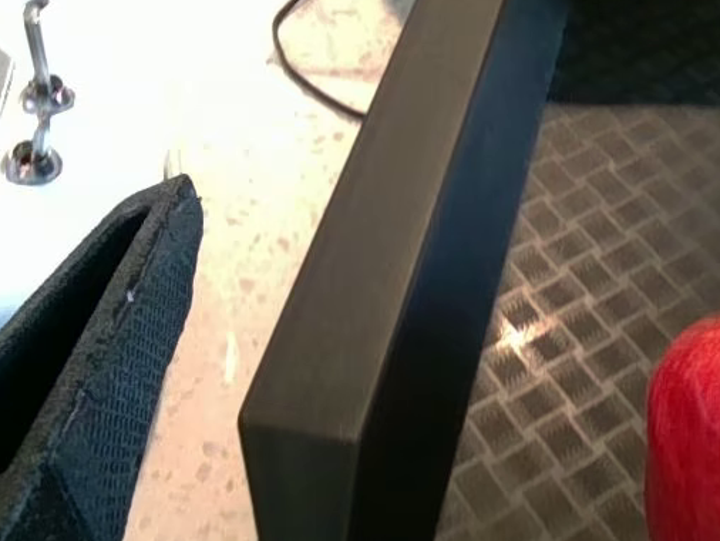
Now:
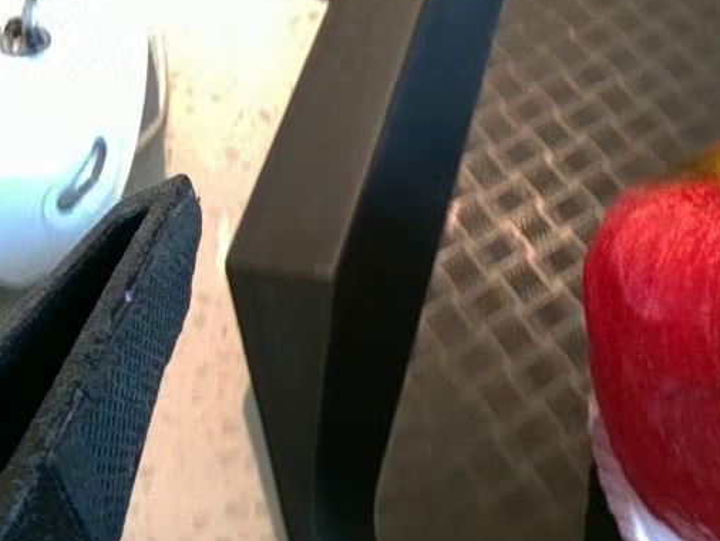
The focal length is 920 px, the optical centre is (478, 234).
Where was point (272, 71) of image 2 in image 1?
[292, 194]
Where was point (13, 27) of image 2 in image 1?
[22, 151]
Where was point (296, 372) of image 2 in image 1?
out of view
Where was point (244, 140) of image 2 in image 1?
[260, 269]
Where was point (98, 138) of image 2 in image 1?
hidden
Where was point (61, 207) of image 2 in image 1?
hidden
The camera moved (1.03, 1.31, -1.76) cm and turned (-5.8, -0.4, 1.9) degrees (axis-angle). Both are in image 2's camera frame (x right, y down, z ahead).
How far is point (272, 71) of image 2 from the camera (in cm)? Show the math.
In image 1: (292, 194)
Lens distortion: small
Corrected for the turn = (292, 194) rotated by (5.8, 0.4, -1.9) degrees = (294, 106)
Parallax in y = 106 − 71 = 35 px
Pixels from centre = 106 − 234 = -128 px
Depth = (focal length × move down − pixels from centre × move ahead) ÷ parallax = (920 × 1.31 − (-128) × (-1.76)) ÷ 35 = (1205.2 − 225.28) ÷ 35 = 979.92 ÷ 35 = 28.0 cm
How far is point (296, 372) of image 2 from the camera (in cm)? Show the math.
In image 1: out of view, so can't triangulate
Depth ≈ 18.8 cm
